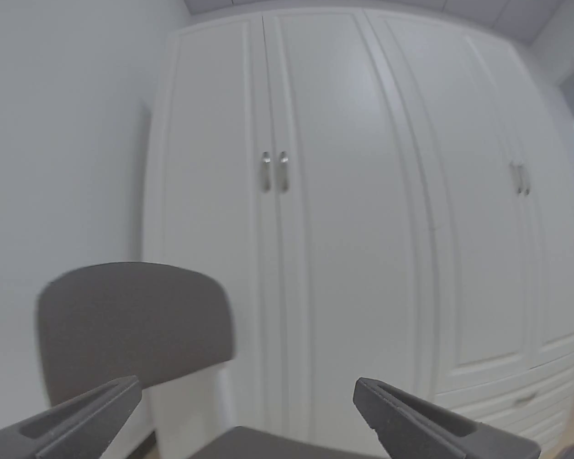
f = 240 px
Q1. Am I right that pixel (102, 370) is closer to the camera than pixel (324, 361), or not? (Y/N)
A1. Y

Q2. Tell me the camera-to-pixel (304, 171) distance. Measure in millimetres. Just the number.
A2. 626

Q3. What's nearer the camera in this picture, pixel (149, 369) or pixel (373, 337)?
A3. pixel (149, 369)

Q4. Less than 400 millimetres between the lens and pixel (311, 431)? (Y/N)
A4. N

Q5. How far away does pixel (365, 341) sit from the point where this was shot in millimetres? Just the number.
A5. 535

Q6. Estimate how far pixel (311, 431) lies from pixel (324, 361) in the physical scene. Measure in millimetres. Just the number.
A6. 205

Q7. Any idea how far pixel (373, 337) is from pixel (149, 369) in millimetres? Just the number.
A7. 500

